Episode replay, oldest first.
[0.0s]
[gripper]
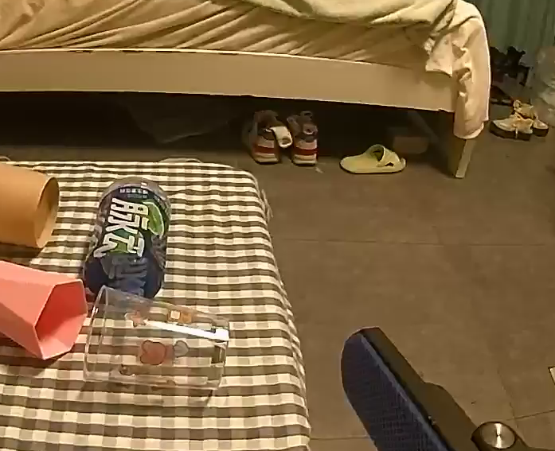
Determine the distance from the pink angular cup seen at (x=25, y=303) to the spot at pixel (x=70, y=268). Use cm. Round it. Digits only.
12

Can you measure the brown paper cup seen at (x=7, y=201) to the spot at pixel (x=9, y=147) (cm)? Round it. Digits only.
130

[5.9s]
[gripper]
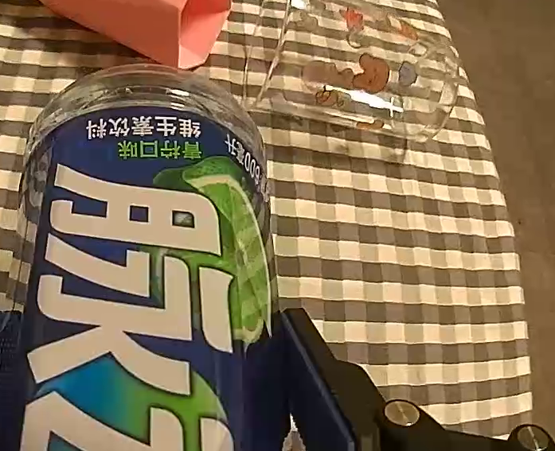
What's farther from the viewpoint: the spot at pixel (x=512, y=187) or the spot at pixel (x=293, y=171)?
spot at pixel (x=512, y=187)

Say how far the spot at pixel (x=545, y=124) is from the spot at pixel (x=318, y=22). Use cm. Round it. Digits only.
118

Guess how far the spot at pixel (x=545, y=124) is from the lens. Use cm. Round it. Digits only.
114

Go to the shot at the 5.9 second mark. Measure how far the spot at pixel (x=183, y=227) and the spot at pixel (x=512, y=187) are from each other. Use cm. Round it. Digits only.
106

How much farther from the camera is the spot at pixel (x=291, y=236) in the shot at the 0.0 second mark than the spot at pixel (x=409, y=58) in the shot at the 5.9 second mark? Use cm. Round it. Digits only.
113

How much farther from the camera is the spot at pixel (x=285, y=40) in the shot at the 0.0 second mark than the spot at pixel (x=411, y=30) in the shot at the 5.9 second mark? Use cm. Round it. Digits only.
116

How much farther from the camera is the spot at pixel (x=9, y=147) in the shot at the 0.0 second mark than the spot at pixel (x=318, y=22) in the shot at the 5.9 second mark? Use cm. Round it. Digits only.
128

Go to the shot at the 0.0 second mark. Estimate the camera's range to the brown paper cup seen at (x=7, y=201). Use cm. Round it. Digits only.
39

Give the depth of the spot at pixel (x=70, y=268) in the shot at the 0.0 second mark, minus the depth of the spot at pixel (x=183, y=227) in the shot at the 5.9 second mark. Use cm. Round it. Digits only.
33

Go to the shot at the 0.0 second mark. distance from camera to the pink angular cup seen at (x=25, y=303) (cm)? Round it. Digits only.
32

